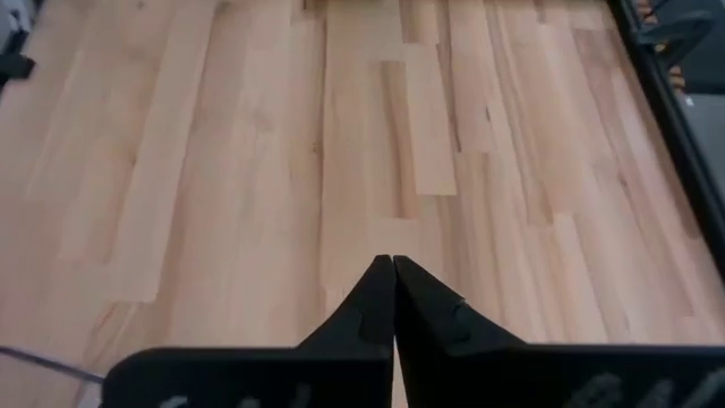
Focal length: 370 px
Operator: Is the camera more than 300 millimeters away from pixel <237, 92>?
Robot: Yep
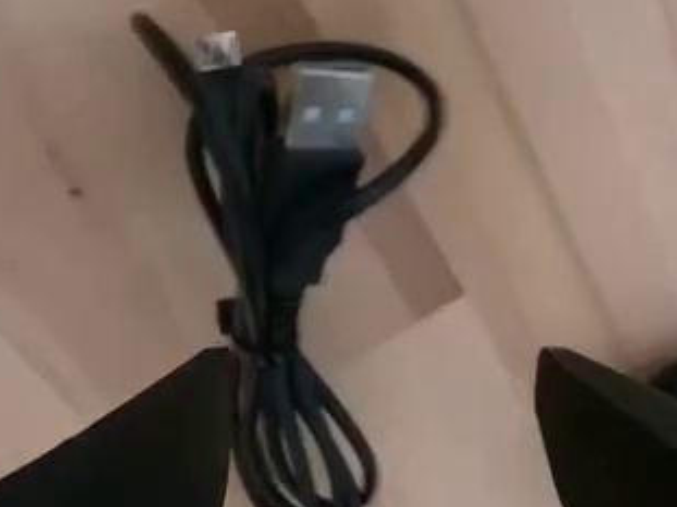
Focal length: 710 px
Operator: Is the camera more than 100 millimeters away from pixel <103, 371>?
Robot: Yep
